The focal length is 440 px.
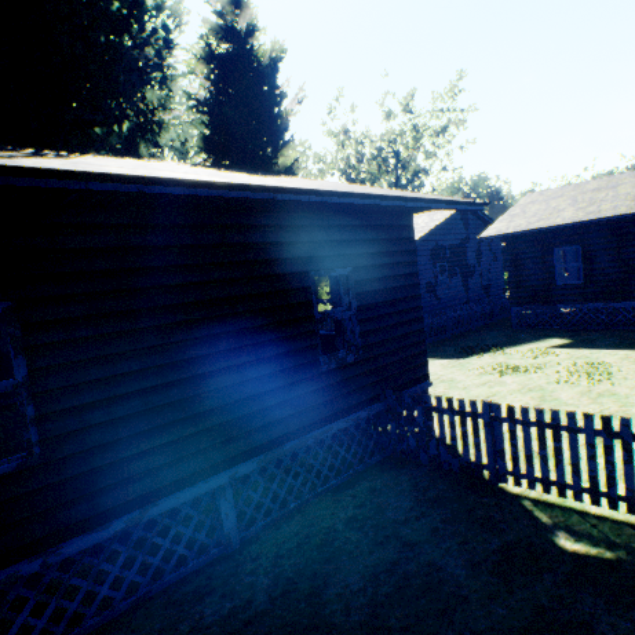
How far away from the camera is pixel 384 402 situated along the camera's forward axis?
26.4ft

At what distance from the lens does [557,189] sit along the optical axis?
2329 centimetres

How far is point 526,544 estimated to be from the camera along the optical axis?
5351 millimetres

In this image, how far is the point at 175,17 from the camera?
18.1 meters

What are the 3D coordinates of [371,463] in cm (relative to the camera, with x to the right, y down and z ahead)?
(95, 261, 800)

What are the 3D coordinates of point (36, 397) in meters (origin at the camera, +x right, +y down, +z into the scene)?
(-2.78, 0.79, 4.27)

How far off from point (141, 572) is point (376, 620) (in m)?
3.05

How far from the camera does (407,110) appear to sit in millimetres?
41775

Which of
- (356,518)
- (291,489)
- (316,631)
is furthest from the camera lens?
(291,489)

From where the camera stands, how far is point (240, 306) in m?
6.00

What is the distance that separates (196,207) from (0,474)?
348 cm

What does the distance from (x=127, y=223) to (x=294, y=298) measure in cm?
264

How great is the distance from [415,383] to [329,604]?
491cm

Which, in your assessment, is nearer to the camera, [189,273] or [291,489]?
[189,273]

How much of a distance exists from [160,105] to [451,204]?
60.2ft

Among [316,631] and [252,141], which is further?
[252,141]

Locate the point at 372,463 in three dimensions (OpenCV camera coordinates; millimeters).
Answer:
(980, 2623, 8024)

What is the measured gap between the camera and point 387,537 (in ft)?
18.9

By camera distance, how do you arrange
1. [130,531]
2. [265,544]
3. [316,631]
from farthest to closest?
1. [265,544]
2. [130,531]
3. [316,631]

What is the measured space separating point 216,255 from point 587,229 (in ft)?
59.1

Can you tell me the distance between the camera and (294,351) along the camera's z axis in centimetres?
668

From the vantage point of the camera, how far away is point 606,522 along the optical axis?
5621 millimetres

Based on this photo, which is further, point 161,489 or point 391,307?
point 391,307
